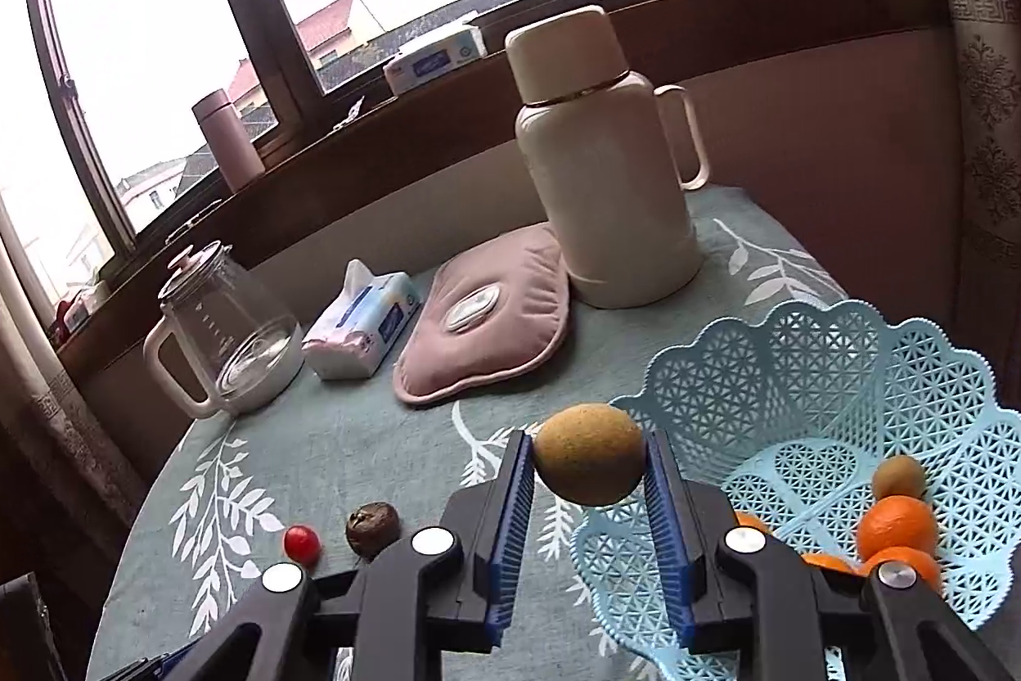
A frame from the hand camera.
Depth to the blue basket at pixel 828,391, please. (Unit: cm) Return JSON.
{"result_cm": 26.4}
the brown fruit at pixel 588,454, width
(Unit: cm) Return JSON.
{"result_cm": 2.6}
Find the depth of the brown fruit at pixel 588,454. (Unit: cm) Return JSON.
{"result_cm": 11.0}
